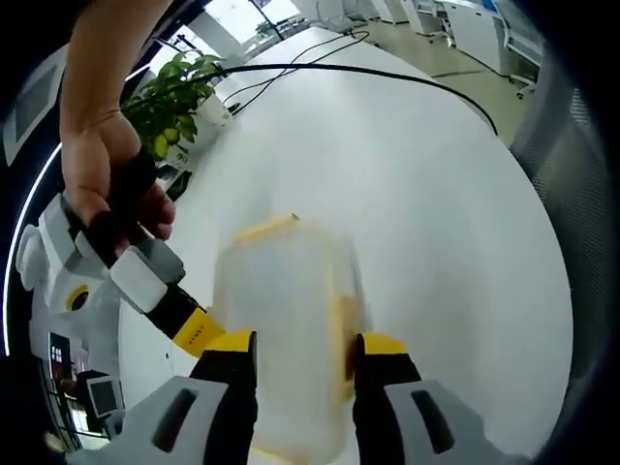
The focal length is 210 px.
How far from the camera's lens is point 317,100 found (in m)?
0.326

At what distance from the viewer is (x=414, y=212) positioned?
0.170 m

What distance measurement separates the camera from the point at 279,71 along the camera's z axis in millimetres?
543

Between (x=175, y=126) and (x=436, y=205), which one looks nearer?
(x=436, y=205)

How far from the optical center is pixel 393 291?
0.513ft

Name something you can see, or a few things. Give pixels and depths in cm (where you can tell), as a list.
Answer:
- clear plastic food container (291,310)
- yellow latch (266,228): 25.4 cm
- potted green plant (174,96): 33.2 cm
- round white table (425,194): 17.0 cm

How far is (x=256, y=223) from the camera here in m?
0.270

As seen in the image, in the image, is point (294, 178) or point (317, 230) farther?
point (294, 178)

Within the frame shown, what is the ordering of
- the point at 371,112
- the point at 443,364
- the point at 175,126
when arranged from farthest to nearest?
the point at 175,126
the point at 371,112
the point at 443,364

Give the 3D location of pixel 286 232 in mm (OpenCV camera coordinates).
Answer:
(-23, -8, 237)

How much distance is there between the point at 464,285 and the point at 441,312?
0.030m

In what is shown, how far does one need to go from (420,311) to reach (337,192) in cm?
14.9

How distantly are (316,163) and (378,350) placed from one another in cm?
23.2

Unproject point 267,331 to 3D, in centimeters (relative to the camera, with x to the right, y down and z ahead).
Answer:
(-4.1, 9.8, 20.1)

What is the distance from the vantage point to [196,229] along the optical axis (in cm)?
35.6

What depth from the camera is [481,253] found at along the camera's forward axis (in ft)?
0.411

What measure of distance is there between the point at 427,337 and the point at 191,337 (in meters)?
0.164

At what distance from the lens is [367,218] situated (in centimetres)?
19.3
